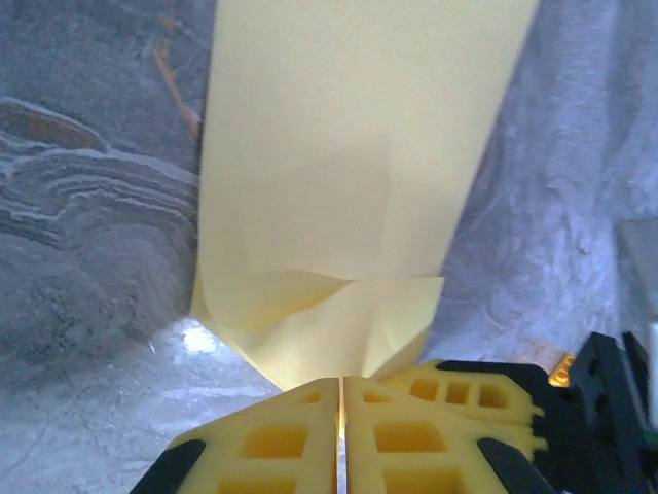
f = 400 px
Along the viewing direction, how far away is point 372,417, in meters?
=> 0.070
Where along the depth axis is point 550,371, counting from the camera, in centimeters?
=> 35.2
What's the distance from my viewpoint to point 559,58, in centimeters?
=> 16.0
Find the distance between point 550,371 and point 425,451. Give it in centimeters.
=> 33.8
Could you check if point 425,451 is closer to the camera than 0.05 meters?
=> no
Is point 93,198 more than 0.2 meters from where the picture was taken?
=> no
